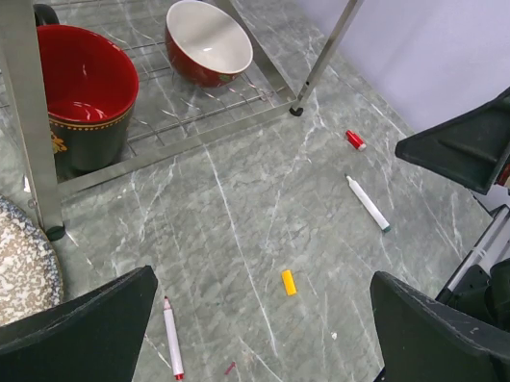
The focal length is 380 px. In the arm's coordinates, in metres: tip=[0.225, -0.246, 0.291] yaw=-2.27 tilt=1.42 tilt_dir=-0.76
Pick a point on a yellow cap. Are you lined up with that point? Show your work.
Yellow cap: at (288, 278)
Where the gripper would land if lowered vertically: (164, 380)
Gap right in the image ≈ 0.127 m
Gap up in the image ≈ 0.127 m
Image right, in the arm's axes = (cos(yaw), sin(yaw)) = (cos(-2.27), sin(-2.27)) = (-0.644, -0.765)
Image up, in the arm's axes = (-sin(yaw), cos(yaw)) = (0.765, -0.644)
Move = gap right × image right + gap up × image up = 0.127 × (-0.644, -0.765) + 0.127 × (0.765, -0.644) = (0.015, -0.179) m
Target = tip + move = (0.225, -0.246) + (0.015, -0.179) = (0.240, -0.425) m
Length of the move = √(0.015² + (-0.179)²) = 0.180 m
Lined up (within 0.02 m)? 0.180 ≥ 0.02, so no
